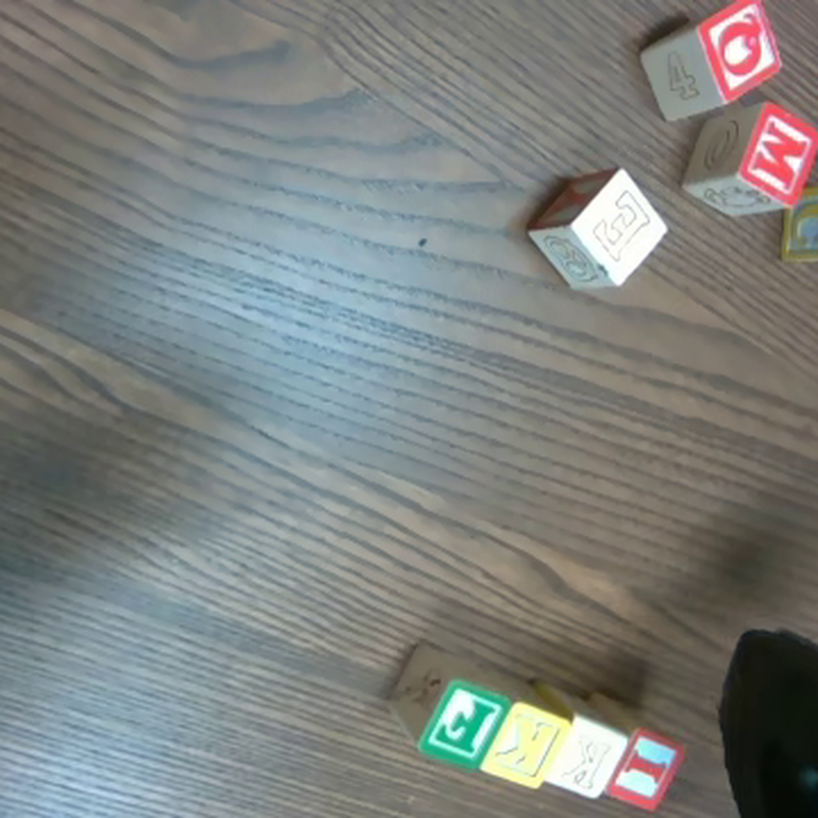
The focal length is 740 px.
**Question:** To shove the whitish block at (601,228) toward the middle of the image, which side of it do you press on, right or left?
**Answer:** right

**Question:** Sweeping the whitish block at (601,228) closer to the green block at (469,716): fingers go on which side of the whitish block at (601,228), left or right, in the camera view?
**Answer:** right

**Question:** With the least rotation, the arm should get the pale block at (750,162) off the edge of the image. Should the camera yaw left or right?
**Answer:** left

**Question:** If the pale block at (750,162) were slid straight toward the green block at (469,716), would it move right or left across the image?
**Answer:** left

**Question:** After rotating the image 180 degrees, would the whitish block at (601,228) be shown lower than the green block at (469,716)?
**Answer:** yes

